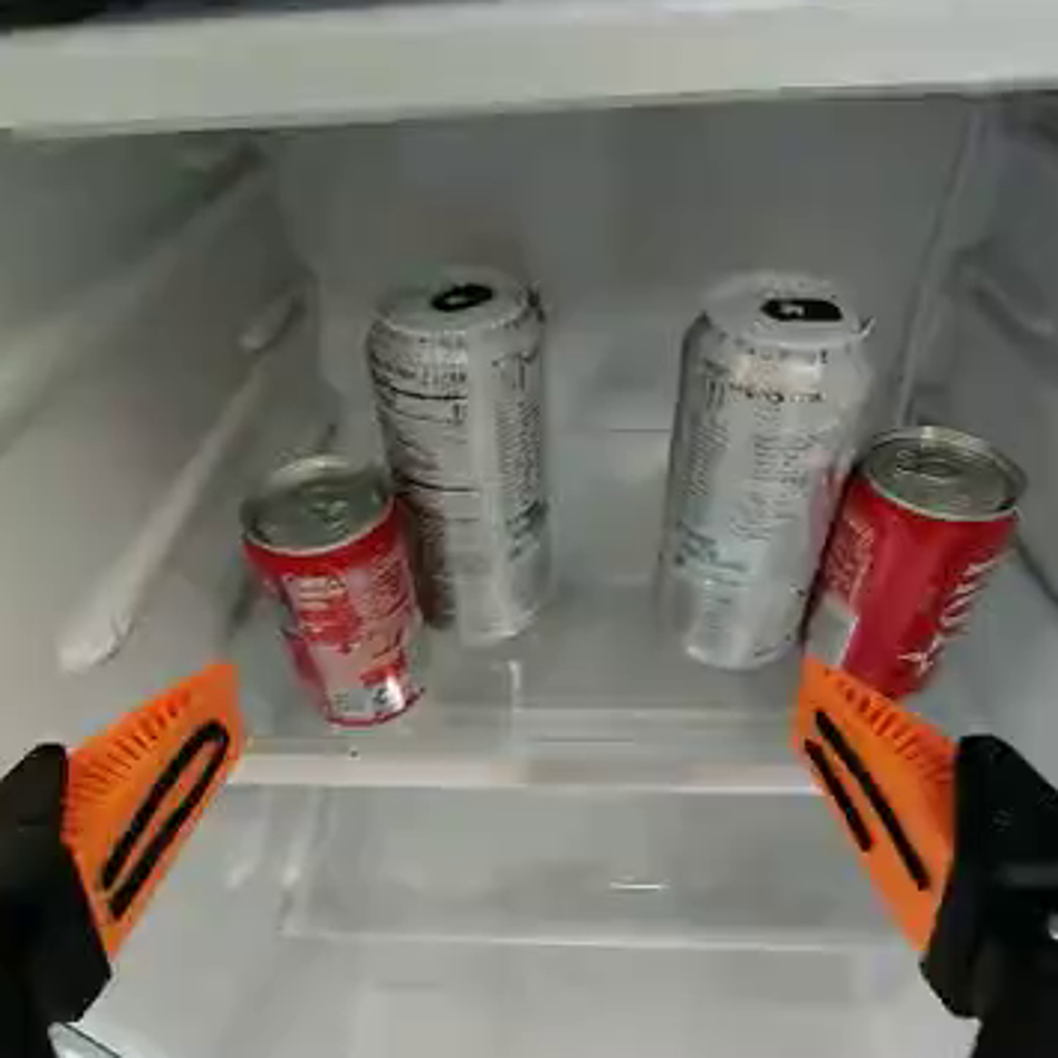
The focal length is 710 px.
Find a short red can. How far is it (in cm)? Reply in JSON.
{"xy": [335, 597], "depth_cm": 25.4}
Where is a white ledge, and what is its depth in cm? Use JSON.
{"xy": [579, 34], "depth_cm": 12.9}
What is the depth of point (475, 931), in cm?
40.3
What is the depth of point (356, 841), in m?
0.45
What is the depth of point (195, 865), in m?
0.32
